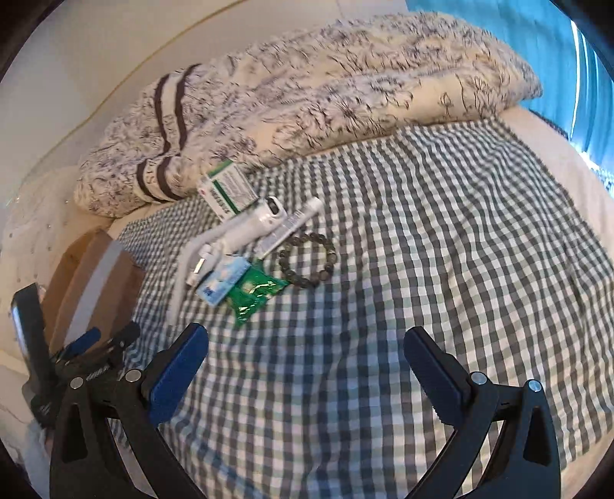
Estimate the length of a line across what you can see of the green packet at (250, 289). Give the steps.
Real size ≈ 4.4 cm
Endpoints: (240, 278), (264, 305)
Apparent size = √((264 − 240)² + (305 − 278)²) = 36 px
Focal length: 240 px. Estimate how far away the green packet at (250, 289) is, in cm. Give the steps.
Depth = focal length × real size ÷ apparent size = 240 × 4.4 ÷ 36 = 29.3 cm
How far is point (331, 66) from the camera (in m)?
0.466
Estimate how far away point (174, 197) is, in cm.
54.8
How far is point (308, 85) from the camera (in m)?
0.479
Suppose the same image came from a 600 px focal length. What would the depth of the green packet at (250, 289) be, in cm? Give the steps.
Depth = focal length × real size ÷ apparent size = 600 × 4.4 ÷ 36 = 73.3 cm
